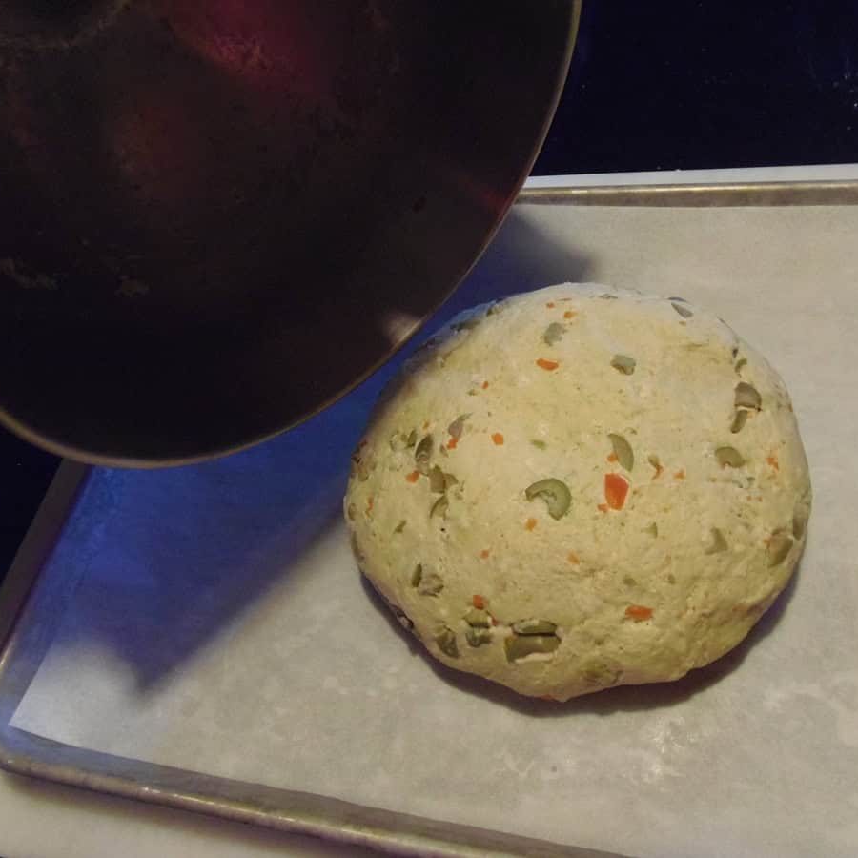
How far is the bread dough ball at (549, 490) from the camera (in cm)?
33.2
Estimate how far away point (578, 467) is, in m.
0.297
